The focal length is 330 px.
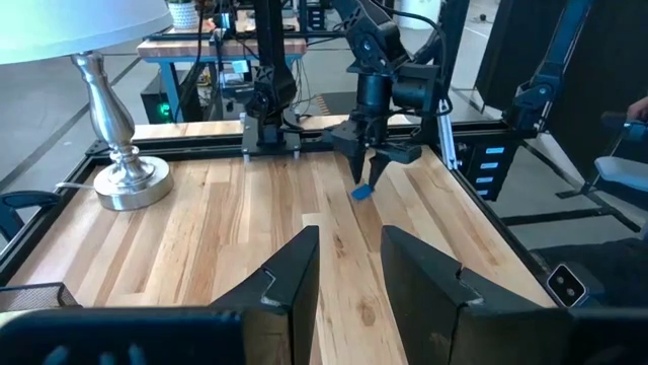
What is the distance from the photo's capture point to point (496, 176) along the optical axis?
841 mm

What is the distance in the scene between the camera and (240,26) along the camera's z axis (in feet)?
5.336

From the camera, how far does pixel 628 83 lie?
1.847 m

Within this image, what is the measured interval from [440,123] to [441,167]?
9.8cm

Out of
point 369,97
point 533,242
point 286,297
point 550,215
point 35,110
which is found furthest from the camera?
point 35,110

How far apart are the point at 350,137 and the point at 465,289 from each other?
1.603 feet

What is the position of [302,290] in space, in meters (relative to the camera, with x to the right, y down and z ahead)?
(-0.005, 0.021, 0.066)

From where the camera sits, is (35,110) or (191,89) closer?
(191,89)

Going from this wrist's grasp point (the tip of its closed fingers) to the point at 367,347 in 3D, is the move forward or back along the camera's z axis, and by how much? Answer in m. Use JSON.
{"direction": "forward", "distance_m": 0.272}

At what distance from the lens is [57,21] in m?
0.355

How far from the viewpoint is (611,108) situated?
6.433 feet

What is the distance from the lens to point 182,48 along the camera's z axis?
151.3 cm

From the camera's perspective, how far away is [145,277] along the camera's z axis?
1.492 feet

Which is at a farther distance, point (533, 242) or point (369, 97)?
point (533, 242)

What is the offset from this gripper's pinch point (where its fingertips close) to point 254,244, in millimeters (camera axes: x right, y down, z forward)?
(-121, 73, 399)

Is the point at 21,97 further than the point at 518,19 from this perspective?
Yes

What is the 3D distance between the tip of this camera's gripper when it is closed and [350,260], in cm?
38.9

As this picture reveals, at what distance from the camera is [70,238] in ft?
1.676

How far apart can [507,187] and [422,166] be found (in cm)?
171.3

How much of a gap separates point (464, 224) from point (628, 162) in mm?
610

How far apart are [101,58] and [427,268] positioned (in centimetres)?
58.3

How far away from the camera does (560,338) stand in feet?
0.125

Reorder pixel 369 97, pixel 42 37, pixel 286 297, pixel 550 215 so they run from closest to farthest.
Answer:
pixel 286 297
pixel 42 37
pixel 369 97
pixel 550 215

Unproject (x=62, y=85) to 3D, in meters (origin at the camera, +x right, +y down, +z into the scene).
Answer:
(-2.723, -1.027, 3.347)

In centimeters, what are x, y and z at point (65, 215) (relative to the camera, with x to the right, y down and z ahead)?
(-44.5, 5.2, 55.4)

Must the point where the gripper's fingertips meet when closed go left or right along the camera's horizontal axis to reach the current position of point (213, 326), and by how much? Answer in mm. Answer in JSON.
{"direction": "left", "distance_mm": 22}

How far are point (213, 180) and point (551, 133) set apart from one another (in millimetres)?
2786
